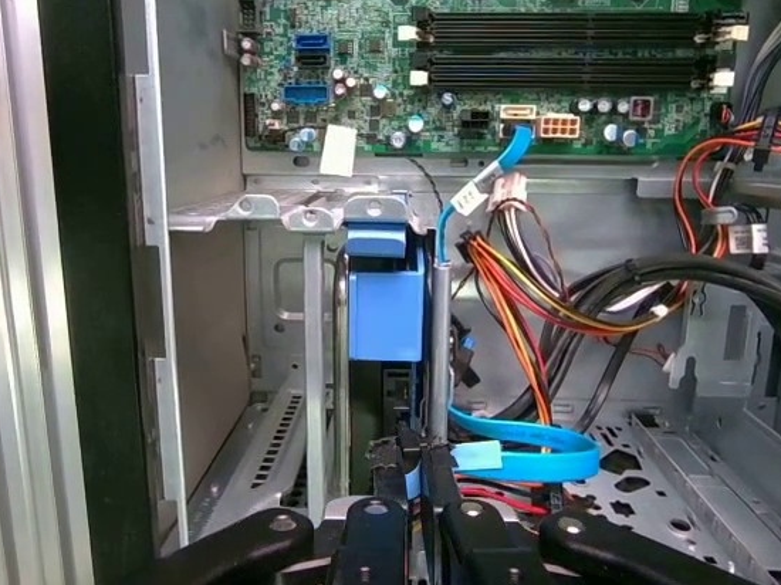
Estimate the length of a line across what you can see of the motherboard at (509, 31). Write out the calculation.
Actual size: about 24.0 cm
Opposite edges: (239, 31), (744, 31)
Apparent size = 744 - 239 = 505 px
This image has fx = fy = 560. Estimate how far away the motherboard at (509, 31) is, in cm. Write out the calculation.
Depth = focal length * actual size / apparent size = 560 * 24.0 / 505 = 26.6 cm
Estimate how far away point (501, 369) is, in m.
0.33
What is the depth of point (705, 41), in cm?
26.9
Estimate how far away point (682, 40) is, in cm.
27.1
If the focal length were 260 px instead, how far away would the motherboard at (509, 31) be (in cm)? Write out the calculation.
Depth = focal length * actual size / apparent size = 260 * 24.0 / 505 = 12.4 cm
